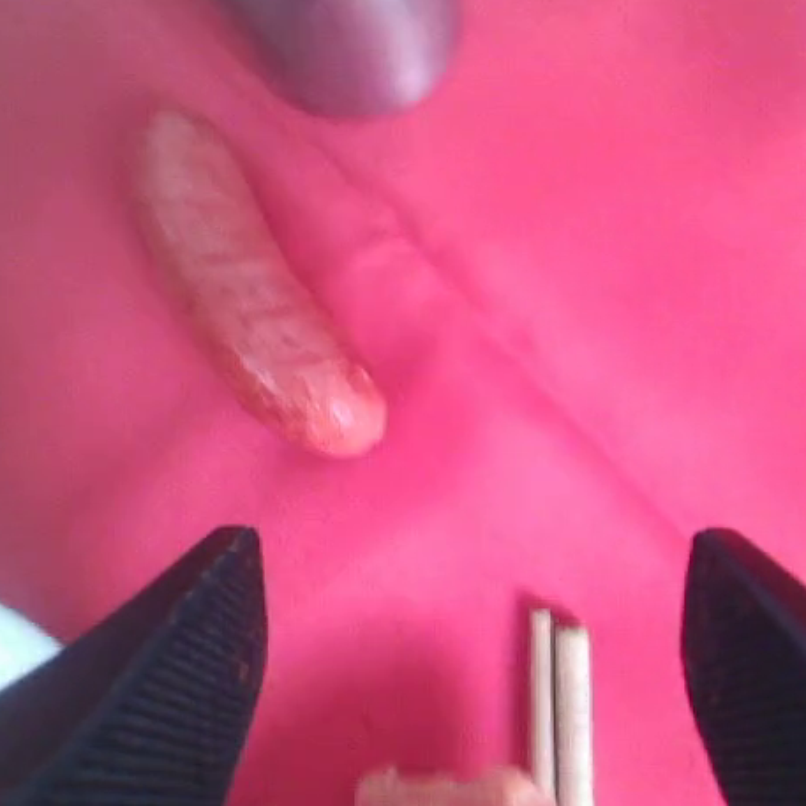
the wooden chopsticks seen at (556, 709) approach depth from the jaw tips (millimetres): 42
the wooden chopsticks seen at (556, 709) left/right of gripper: right
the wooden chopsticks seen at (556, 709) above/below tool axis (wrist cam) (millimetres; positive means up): -59
